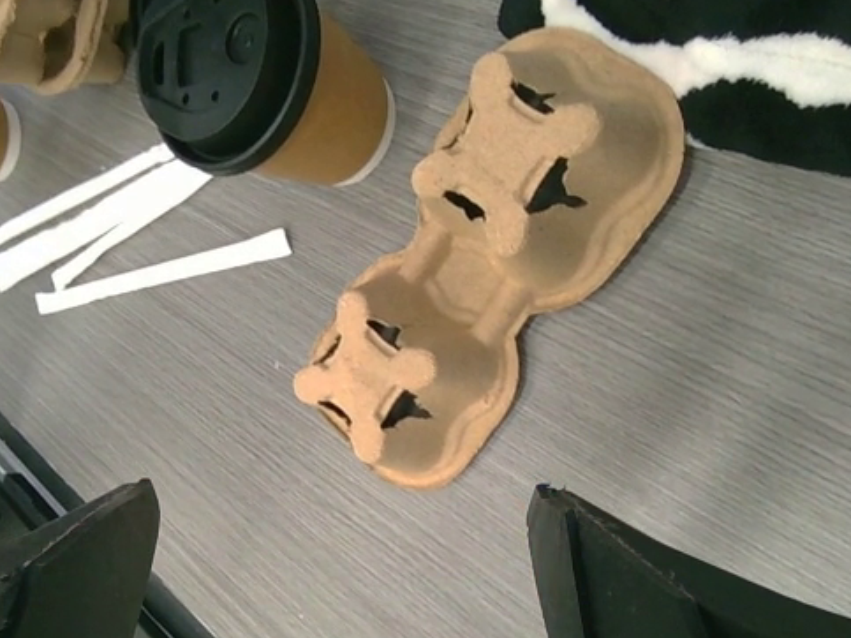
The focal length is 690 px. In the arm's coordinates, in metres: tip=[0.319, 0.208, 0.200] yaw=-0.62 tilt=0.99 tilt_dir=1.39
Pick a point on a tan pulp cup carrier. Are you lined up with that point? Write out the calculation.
Tan pulp cup carrier: at (554, 166)
Where the gripper would land, going straight down: (578, 457)
Error right in the picture: about 0.006 m (measured in the arm's xy plane; from this camera angle, the point appears left of the landing spot)
Error up in the picture: about 0.110 m
Picture right, in the arm's axes = (cos(yaw), sin(yaw)) = (cos(-0.62), sin(-0.62)) = (0.814, -0.581)
Picture up, in the arm's axes = (-sin(yaw), cos(yaw)) = (0.581, 0.814)
Move = error right * picture right + error up * picture up = 0.006 * (0.814, -0.581) + 0.110 * (0.581, 0.814) = (0.069, 0.086) m
Goal = tip + move = (0.319, 0.208) + (0.069, 0.086) = (0.388, 0.294) m
Distance to move = sqrt(0.069^2 + 0.086^2) = 0.110 m
Lined up (within 0.02 m)? 0.110 >= 0.02, so no
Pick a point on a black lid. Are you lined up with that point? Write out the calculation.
Black lid: at (224, 64)
Where the gripper would land, going straight down: (578, 457)
Error right in the picture: about -0.108 m
Error up in the picture: about 0.156 m
Picture right, in the arm's axes = (cos(yaw), sin(yaw)) = (cos(-0.62), sin(-0.62)) = (0.814, -0.581)
Picture up, in the arm's axes = (-sin(yaw), cos(yaw)) = (0.581, 0.814)
Move = error right * picture right + error up * picture up = -0.108 * (0.814, -0.581) + 0.156 * (0.581, 0.814) = (0.003, 0.190) m
Goal = tip + move = (0.319, 0.208) + (0.003, 0.190) = (0.322, 0.398) m
Distance to move = sqrt(0.003^2 + 0.190^2) = 0.190 m
Lined up (within 0.02 m)? 0.190 >= 0.02, so no
